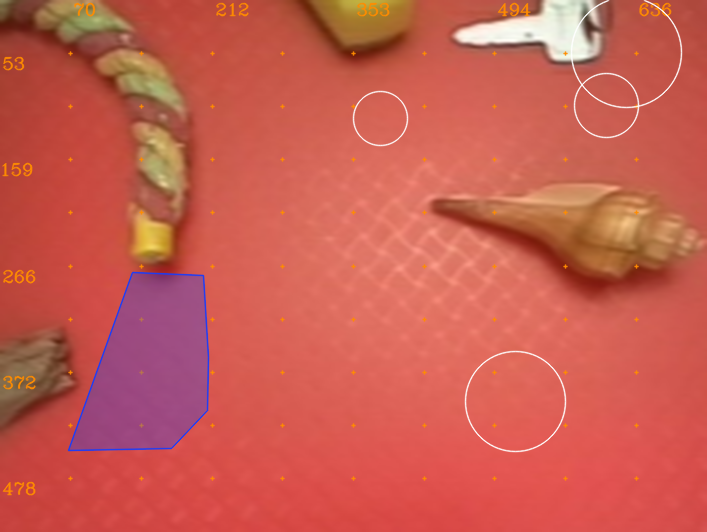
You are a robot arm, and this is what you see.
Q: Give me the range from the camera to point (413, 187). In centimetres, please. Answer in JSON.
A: {"result_cm": 30.3}
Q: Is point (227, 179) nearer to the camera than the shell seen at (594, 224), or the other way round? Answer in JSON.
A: {"result": "shell seen at (594, 224)"}
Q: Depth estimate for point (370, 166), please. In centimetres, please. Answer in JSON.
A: {"result_cm": 30.6}
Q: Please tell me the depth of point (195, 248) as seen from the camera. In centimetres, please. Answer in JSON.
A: {"result_cm": 30.4}
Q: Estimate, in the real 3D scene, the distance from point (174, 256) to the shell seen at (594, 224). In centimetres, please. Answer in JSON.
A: {"result_cm": 13.9}
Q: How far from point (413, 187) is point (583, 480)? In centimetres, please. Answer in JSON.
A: {"result_cm": 11.4}
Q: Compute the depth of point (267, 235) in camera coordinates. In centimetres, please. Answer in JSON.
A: {"result_cm": 30.3}
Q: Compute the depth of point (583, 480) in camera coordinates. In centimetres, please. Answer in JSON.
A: {"result_cm": 28.1}
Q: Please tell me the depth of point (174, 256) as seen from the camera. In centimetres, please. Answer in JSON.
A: {"result_cm": 30.4}
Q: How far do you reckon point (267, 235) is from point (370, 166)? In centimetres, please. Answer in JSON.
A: {"result_cm": 4.2}
